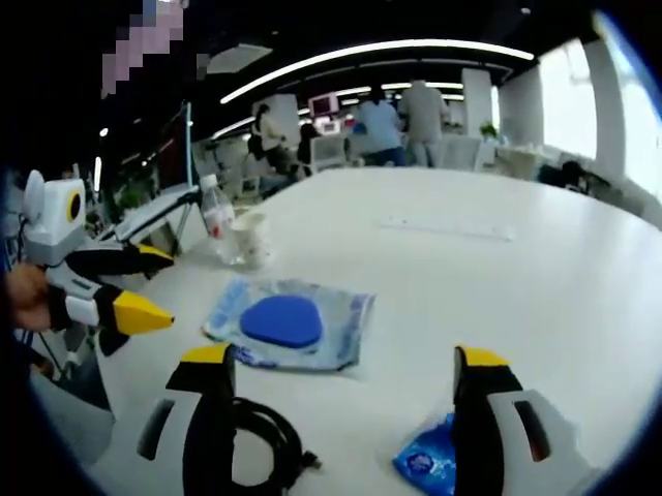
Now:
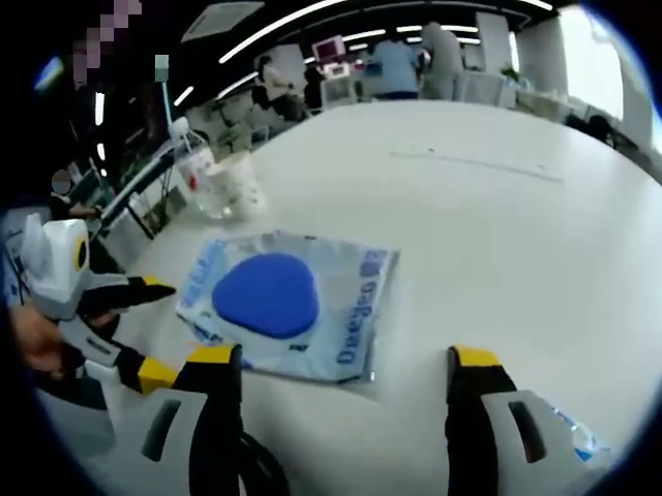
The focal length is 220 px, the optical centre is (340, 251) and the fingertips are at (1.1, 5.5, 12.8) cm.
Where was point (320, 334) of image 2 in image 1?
[324, 343]
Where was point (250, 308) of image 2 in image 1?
[274, 329]
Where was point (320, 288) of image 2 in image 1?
[323, 316]
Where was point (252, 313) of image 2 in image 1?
[274, 332]
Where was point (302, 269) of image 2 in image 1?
[311, 305]
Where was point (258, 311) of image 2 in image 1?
[278, 331]
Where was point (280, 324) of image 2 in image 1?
[295, 339]
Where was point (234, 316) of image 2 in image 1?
[259, 335]
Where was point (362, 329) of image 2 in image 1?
[352, 338]
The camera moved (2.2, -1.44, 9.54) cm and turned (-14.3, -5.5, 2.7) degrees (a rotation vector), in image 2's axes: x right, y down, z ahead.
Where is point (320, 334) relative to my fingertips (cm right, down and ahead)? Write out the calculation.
Match in image 1: (324, 343)
Lens distortion: too large to triangulate
Depth by eye ~ 13.7 cm
Right of the camera ~ -1.4 cm
Down from the camera ~ 5.4 cm
From the fingertips = (right, down, depth) - fingertips = (-1.4, 5.4, 13.7) - (1.1, 5.5, 12.8) = (-2.5, -0.1, 0.9) cm
Would closing now pinch that exact spot? maybe
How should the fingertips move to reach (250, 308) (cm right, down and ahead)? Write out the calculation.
Match in image 1: (274, 329)
Lens distortion: small
Corrected for the turn = (274, 329) rotated by (14.3, 5.5, -2.7) degrees = (302, 272)
Parallax in x = 302 - 250 = 52 px
Pixels from centre = 302 - 340 = -38 px
Depth = (focal length * move right - pixels from centre * move ahead) / parallax = (220 * 2.2 - (-38) * 9.54) / 52 = (484 - (-362.52)) / 52 = 846.52 / 52 = 16.3 cm
Right of the camera ~ -7.3 cm
Down from the camera ~ 4.6 cm
From the fingertips = (right, down, depth) - fingertips = (-7.3, 4.6, 16.3) - (1.1, 5.5, 12.8) = (-8.4, -0.9, 3.5) cm
Would closing now pinch that exact spot? no
